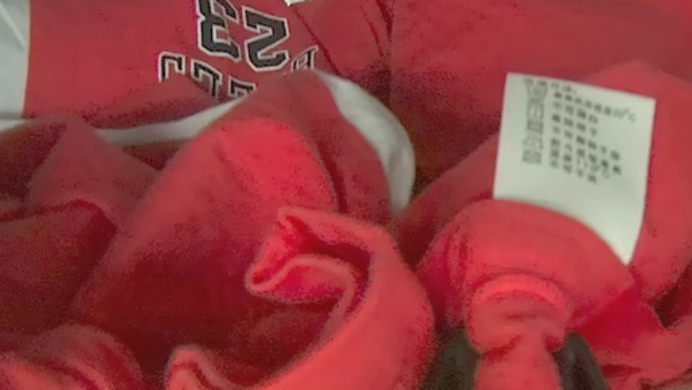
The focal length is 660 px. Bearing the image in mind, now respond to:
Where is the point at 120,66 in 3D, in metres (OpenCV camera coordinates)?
(-0.059, -0.034, 0.207)

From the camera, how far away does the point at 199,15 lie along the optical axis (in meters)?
0.219

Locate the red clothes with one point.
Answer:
(114, 223)

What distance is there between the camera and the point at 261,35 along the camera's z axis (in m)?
0.219

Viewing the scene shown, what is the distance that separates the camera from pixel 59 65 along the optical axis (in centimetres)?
20.7

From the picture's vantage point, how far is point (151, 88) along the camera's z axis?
7.99 inches

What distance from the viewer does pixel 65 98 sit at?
0.660ft

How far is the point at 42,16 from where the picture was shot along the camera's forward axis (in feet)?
0.707

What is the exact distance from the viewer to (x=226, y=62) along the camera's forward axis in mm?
210

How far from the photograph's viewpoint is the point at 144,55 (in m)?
0.209
